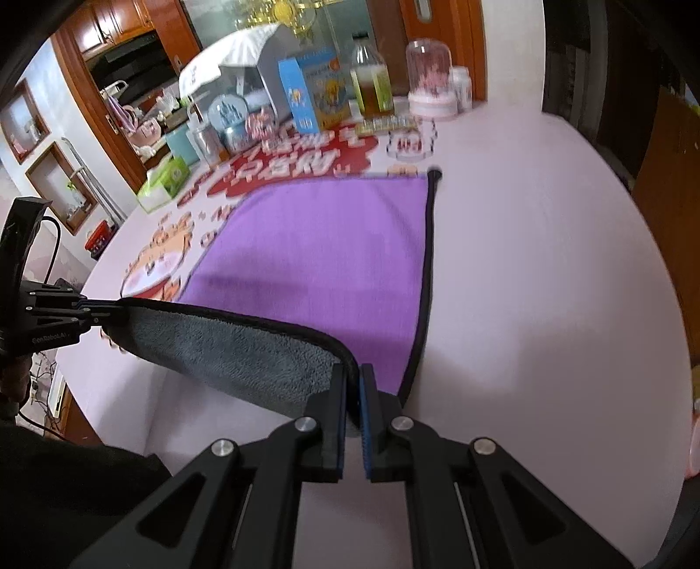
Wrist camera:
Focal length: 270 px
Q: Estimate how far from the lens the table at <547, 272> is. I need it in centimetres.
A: 21.2
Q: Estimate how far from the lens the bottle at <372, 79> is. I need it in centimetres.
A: 37.6
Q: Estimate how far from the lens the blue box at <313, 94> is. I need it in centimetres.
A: 39.6
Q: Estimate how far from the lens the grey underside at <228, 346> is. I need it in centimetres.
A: 15.6
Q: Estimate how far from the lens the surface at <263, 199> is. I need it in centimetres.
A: 36.3
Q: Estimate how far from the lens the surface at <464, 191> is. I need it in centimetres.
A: 29.1
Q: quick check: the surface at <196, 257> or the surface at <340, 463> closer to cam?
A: surface at <340, 463>
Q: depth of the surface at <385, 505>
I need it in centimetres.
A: 14.7
